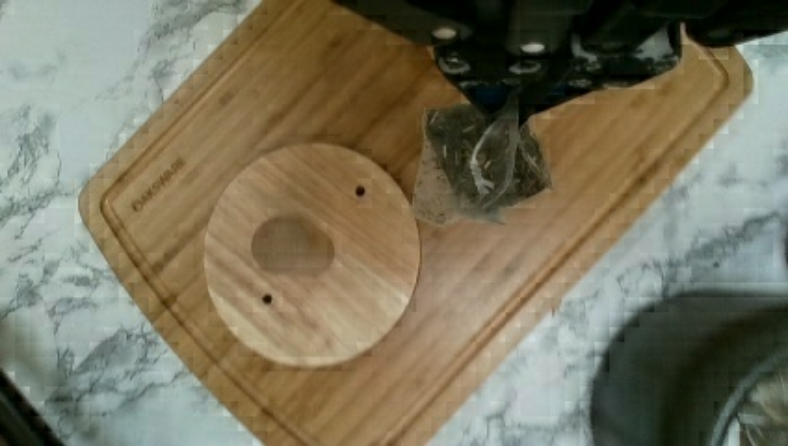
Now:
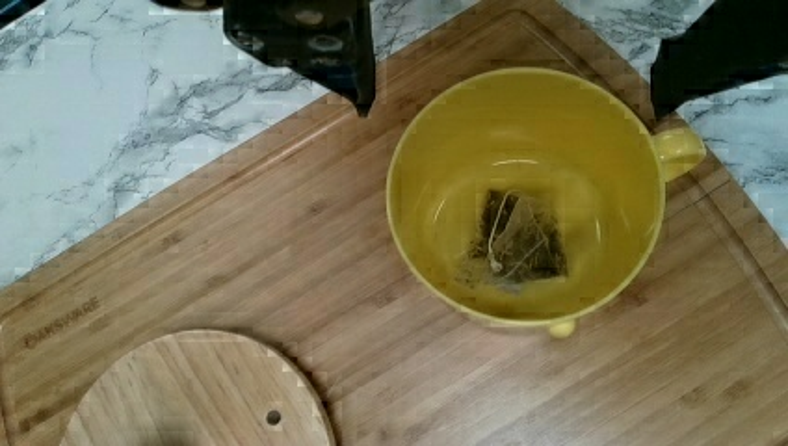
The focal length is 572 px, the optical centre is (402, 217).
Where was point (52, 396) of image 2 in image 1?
[173, 239]
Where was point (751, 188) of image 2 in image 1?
out of view
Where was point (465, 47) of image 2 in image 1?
out of view
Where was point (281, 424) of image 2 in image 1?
[366, 194]
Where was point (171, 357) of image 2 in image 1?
[269, 173]
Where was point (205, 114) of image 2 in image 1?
out of view
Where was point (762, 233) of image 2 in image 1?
out of view
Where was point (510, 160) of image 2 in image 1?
out of view
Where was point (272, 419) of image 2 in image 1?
[359, 192]
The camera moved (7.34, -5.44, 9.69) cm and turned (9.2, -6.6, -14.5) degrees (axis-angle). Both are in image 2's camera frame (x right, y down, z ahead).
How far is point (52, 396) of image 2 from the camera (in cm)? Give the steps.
Same point in image 1: (173, 239)
Lens distortion: small
With the camera's turn undone = (173, 239) rotated by (-9.2, 6.6, 14.5) degrees = (234, 280)
Disparity in x = 234 - 52 = 182 px
Pixels from centre = 234 - 402 = -168 px
Depth = (focal length * move right - pixels from centre * move ahead) / disparity = (572 * 7.34 - (-168) * 9.69) / 182 = (4198.48 - (-1627.92)) / 182 = 5826.4 / 182 = 32.0 cm
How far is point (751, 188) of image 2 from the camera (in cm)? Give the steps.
Same point in image 1: out of view, so can't triangulate
Depth: about 30.1 cm
